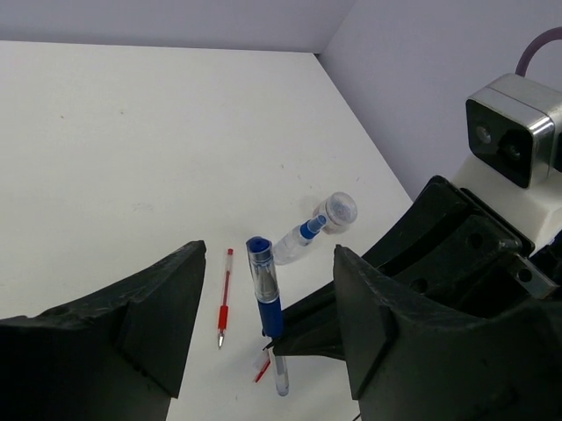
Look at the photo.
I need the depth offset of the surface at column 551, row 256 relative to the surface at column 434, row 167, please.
-0.562 m
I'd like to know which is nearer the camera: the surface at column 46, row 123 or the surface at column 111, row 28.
the surface at column 46, row 123
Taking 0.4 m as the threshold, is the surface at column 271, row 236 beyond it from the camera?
yes
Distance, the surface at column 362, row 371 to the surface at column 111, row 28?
0.662 m
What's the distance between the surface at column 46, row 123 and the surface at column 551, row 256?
0.565 m
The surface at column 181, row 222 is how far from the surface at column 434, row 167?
0.563 m
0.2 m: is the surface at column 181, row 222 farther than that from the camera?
yes
